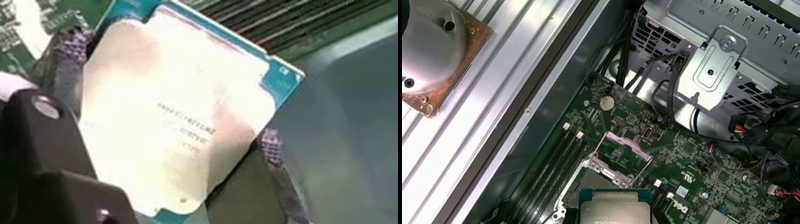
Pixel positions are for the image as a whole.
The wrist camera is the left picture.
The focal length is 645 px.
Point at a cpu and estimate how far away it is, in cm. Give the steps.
Location: (193, 96)
Edges: (87, 62), (243, 155)
Span in the image = sqrt((243 - 87)^2 + (155 - 62)^2) = 182 px
Actual span ≈ 4.2 cm
Depth = focal length * actual span / span in the image = 645 * 4.2 / 182 = 14.9 cm
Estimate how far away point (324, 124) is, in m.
0.283
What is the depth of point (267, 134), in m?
0.152
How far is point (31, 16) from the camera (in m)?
0.266
